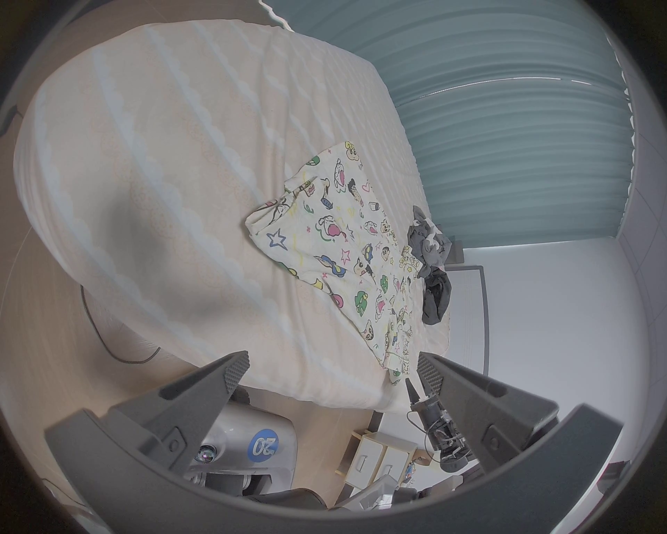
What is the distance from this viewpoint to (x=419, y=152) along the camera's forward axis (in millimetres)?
1250

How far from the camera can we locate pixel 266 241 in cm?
16.6

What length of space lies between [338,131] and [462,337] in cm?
168.8

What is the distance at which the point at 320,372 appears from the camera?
24.3 cm

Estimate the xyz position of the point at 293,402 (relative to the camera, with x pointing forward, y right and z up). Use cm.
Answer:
(76.8, -20.6, -69.0)

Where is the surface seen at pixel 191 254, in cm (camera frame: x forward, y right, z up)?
(12.6, -11.8, 1.0)

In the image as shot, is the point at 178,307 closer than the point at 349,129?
Yes

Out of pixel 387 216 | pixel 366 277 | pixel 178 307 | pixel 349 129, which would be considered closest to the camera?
pixel 178 307

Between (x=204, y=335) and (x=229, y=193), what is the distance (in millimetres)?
135

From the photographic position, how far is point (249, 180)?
0.555 ft

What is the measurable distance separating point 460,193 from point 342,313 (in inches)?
69.25

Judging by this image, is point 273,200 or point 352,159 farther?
point 352,159

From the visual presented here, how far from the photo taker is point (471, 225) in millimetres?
1582

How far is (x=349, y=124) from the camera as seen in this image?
36.2cm

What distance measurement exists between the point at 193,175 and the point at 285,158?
0.123 meters

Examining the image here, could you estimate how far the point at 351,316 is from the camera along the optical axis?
28.3cm

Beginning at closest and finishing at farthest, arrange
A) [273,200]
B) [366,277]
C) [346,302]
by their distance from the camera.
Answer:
[273,200] → [346,302] → [366,277]

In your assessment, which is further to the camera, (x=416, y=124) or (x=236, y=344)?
(x=416, y=124)

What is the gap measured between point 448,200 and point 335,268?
1778 millimetres

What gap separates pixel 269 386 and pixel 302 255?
0.574 ft

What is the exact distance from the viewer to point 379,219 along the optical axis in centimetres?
42.5

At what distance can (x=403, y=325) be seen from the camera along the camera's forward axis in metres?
0.530

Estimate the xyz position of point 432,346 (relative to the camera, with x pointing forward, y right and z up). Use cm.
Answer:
(100.2, 63.2, -50.8)
